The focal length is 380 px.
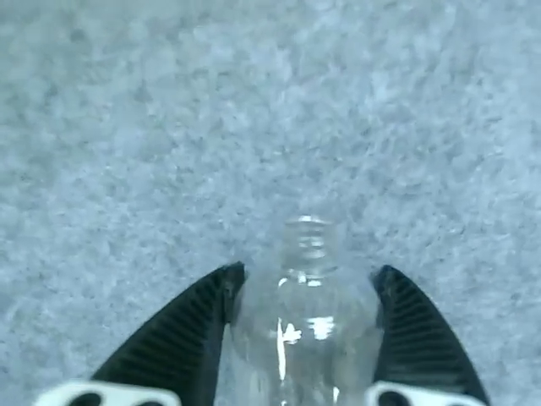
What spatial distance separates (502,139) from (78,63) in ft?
0.364

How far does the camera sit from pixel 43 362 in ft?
0.453

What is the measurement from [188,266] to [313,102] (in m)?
0.063

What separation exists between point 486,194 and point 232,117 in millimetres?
73

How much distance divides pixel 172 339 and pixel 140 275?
0.124ft

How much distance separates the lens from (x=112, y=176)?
108mm

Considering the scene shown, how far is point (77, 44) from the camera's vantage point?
0.095m

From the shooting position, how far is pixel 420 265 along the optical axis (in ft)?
0.383

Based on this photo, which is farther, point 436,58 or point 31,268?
point 31,268

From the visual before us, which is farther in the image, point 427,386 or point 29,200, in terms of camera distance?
point 29,200

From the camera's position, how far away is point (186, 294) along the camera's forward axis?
10.5 cm

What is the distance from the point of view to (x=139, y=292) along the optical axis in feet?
0.407

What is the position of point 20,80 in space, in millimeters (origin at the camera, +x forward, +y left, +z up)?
(99, 67, 32)

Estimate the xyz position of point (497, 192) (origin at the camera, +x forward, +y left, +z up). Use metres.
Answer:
(0.106, -0.060, 0.003)

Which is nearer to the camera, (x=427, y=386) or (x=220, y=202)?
(x=427, y=386)

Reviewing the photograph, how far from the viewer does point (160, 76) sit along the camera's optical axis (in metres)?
0.097

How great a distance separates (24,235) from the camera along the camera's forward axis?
0.384 ft

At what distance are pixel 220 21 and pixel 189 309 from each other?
2.85 inches

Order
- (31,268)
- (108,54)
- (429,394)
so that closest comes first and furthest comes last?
1. (429,394)
2. (108,54)
3. (31,268)

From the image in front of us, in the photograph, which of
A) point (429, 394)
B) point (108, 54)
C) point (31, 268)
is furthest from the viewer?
point (31, 268)

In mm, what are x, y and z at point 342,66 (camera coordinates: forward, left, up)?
(95, -15, 34)

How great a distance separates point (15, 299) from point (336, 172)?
11.3 cm

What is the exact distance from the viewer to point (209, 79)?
0.318 ft
